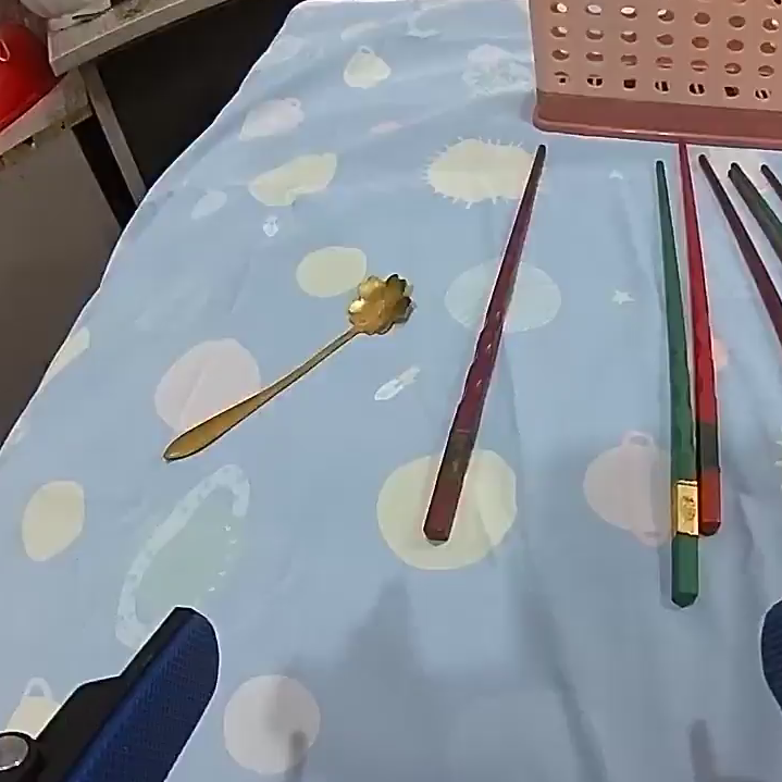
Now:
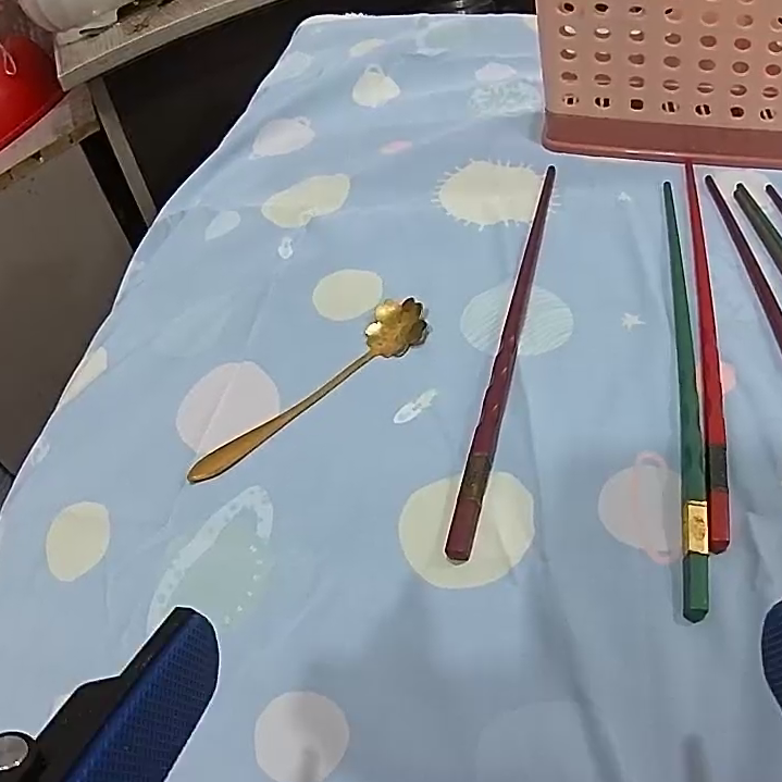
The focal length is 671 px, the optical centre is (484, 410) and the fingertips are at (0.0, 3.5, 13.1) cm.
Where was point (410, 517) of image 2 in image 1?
[389, 496]
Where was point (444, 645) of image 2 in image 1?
[422, 629]
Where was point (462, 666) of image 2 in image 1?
[441, 651]
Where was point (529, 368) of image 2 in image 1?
[514, 344]
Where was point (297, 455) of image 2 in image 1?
[275, 433]
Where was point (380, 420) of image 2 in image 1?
[360, 397]
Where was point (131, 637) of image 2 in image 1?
[102, 619]
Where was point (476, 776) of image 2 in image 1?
[454, 767]
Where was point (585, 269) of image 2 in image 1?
[574, 246]
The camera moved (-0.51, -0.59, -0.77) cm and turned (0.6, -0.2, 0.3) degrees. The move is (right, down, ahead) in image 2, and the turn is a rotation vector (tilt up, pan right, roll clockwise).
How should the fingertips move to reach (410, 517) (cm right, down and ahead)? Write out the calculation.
Match in image 1: (389, 496)
Lens distortion: small
Corrected for the turn = (389, 496) rotated by (-0.6, 0.2, -0.3) degrees = (392, 504)
Shift in x = 392 - 410 = -18 px
Pixels from centre = 392 - 484 = -92 px
Depth = (focal length × move right - pixels from centre × move ahead) / shift = (671 × (-0.51) - (-92) × (-0.77)) / (-18) = (-342.21 - 70.84) / (-18) = -413.05 / (-18) = 22.9 cm
Right of the camera = (x - centre x) × depth / focal length = (410 - 484) × 22.9 / 671 = -2.5 cm
Down from the camera = (y - centre y) × depth / focal length = (517 - 410) × 22.9 / 671 = 3.7 cm
From the fingertips = (right, down, depth) - fingertips = (-2.5, 3.7, 22.9) - (0.0, 3.5, 13.1) = (-2.5, 0.2, 9.8) cm
Between the fingers? no
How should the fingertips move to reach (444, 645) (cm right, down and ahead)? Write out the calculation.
Match in image 1: (422, 629)
Lens distortion: small
Corrected for the turn = (422, 629) rotated by (-0.6, 0.2, -0.3) degrees = (425, 637)
Shift in x = 425 - 444 = -19 px
Pixels from centre = 425 - 484 = -59 px
Depth = (focal length × move right - pixels from centre × move ahead) / shift = (671 × (-0.51) - (-59) × (-0.77)) / (-19) = (-342.21 - 45.43) / (-19) = -387.64 / (-19) = 20.4 cm
Right of the camera ≈ -1.3 cm
Down from the camera ≈ 7.5 cm
From the fingertips = (right, down, depth) - fingertips = (-1.3, 7.5, 20.4) - (0.0, 3.5, 13.1) = (-1.3, 4.0, 7.3) cm
Between the fingers? no
